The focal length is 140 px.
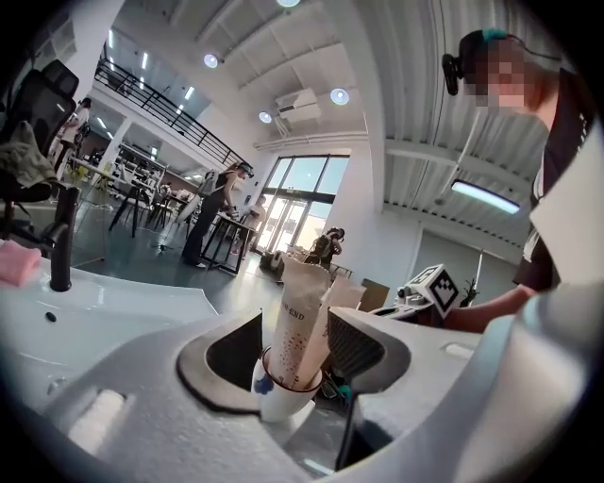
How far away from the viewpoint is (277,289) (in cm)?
227.4

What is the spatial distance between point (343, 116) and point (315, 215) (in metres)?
3.480

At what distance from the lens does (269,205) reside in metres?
5.335

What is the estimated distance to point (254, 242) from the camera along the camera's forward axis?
513.2 cm

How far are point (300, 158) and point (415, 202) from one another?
14.666 feet

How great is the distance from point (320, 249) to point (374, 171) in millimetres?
1528

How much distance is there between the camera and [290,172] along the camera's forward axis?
5.336m

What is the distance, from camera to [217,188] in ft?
5.360

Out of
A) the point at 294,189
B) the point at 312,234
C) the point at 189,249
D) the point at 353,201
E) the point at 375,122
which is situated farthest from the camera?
the point at 294,189

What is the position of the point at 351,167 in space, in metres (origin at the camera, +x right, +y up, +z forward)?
(1.542, 2.079, 3.759)

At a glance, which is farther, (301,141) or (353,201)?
(301,141)

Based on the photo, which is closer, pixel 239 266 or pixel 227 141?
pixel 239 266

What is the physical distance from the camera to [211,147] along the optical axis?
14.528 feet

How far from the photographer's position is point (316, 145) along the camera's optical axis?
4.607 m

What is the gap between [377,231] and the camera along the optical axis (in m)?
3.097

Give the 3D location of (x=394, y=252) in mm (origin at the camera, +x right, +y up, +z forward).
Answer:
(2155, -310, 2826)

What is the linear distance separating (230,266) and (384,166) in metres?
2.845

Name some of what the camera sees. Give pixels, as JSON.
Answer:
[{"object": "cup", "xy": [280, 395]}, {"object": "wrapped toothbrushes", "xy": [300, 317]}]
